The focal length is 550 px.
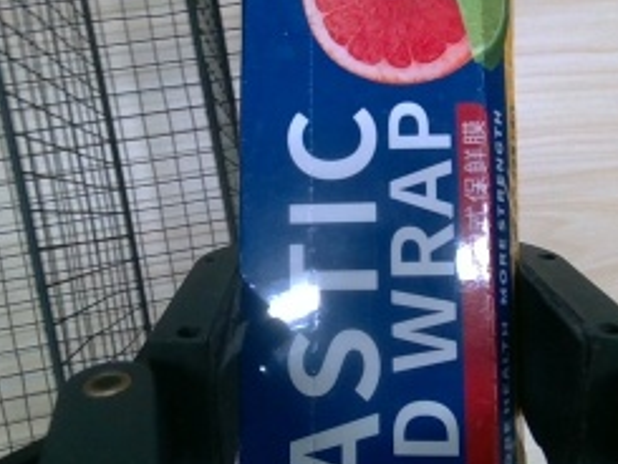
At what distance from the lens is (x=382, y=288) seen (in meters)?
0.08

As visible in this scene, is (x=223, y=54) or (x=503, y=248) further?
(x=223, y=54)

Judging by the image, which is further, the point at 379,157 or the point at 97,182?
the point at 97,182

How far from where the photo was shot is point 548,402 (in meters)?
0.08

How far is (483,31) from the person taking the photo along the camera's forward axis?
0.08 metres

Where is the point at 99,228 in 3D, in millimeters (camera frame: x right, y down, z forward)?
(-127, -2, 337)

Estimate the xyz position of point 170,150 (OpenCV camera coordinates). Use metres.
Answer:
(-0.084, -0.050, 0.338)

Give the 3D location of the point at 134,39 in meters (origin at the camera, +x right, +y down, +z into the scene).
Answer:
(-0.104, -0.115, 0.333)

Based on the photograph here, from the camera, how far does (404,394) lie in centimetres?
7.9

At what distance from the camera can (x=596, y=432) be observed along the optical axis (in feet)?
0.23

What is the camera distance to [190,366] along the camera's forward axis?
0.230 ft

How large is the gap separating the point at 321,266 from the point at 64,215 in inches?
11.54

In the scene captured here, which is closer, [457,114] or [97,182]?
[457,114]

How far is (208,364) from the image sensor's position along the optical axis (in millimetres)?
70

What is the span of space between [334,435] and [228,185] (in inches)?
10.66

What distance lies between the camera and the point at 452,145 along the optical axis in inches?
3.25

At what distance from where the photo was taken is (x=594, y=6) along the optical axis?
356 mm

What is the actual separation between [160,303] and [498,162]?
29.1 cm

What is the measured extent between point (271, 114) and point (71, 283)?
29.0 cm

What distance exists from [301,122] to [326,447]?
1.94 inches

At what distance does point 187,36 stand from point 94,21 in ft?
0.18
